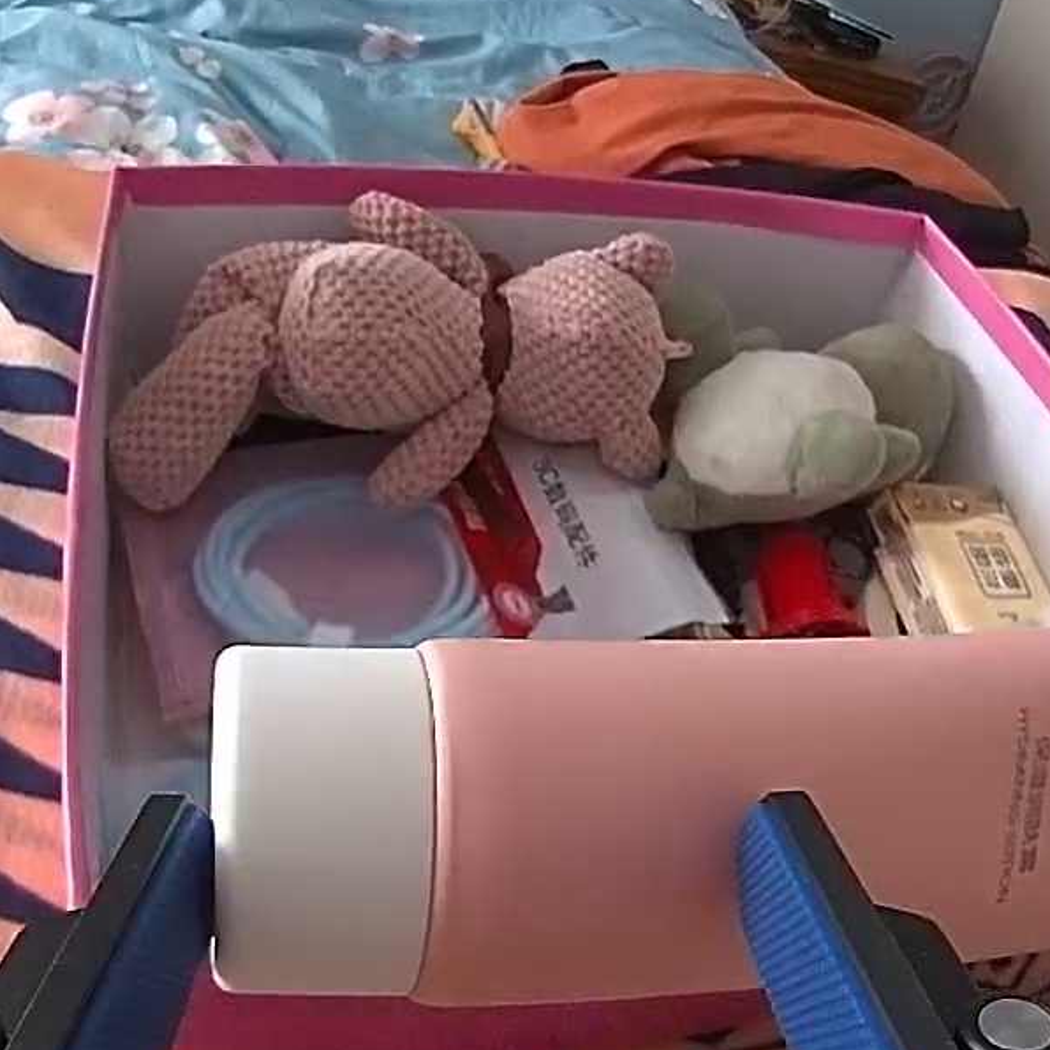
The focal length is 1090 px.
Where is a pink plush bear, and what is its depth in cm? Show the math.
Location: (411, 335)
Edges: (170, 352), (681, 345)
Size in the image = sqrt((681 - 170)^2 + (352 - 345)^2) = 511 px
True size ≈ 15.0 cm
Depth = focal length * true size / size in the image = 1090 * 15.0 / 511 = 32.0 cm
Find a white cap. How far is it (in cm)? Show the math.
Location: (323, 740)
Edges: (323, 649), (323, 994)
Size in the image = 994 - 649 = 345 px
True size ≈ 3.8 cm
Depth = focal length * true size / size in the image = 1090 * 3.8 / 345 = 12.0 cm
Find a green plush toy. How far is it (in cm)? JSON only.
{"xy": [774, 430], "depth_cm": 31.0}
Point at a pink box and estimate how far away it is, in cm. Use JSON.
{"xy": [813, 270], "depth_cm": 37.8}
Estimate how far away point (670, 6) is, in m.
1.17
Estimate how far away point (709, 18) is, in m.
1.21
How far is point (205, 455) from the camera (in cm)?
30.4
